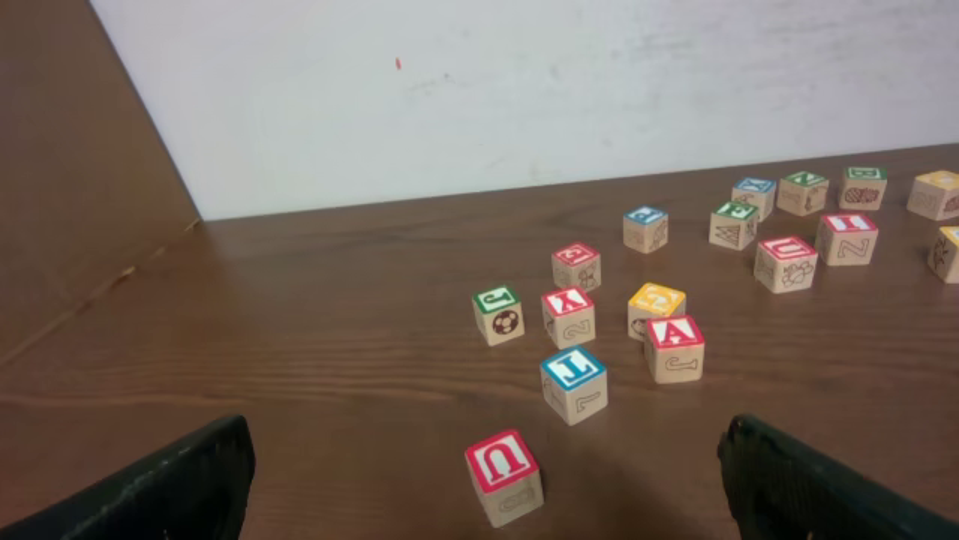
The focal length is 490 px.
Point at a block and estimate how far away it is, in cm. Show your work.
Pixel: (501, 464)
Edge pixels: (476, 491), (534, 462)
Span in the image = √((534 - 476)² + (491 - 462)²) = 65 px
True span ≈ 3.2 cm
Distance from the camera = focal length × true span / span in the image = 490 × 3.2 / 65 = 24.1 cm
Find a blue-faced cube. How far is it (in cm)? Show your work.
Pixel: (648, 219)
Edge pixels: (645, 206), (645, 252)
Span in the image = 252 - 206 = 46 px
True span ≈ 4.3 cm
Distance from the camera = focal length × true span / span in the image = 490 × 4.3 / 46 = 45.8 cm
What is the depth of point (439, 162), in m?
0.622
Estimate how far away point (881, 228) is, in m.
0.415
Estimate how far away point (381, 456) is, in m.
0.301
